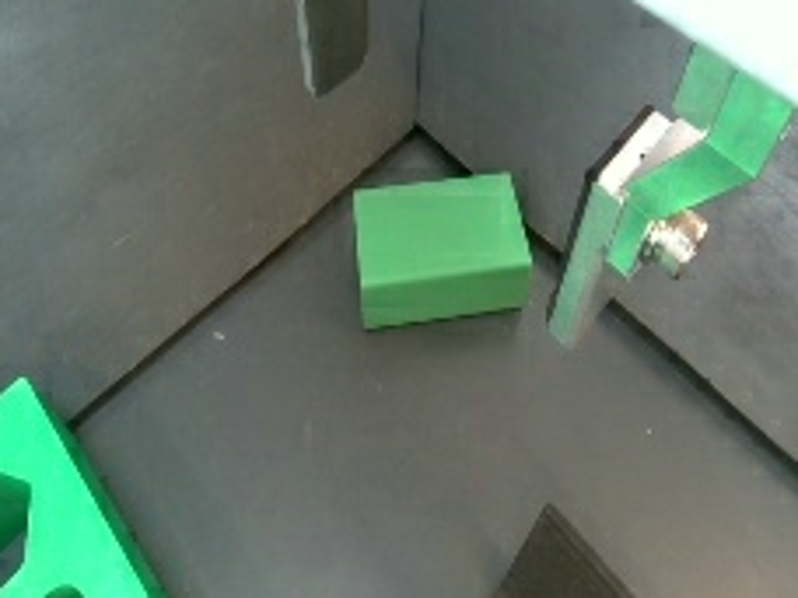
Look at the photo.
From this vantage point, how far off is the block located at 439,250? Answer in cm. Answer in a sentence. The distance between the lens and the block located at 439,250 is 32.2 cm.
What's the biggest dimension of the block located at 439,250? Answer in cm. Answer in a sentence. The object referred to as the block located at 439,250 is roughly 9.9 cm long.
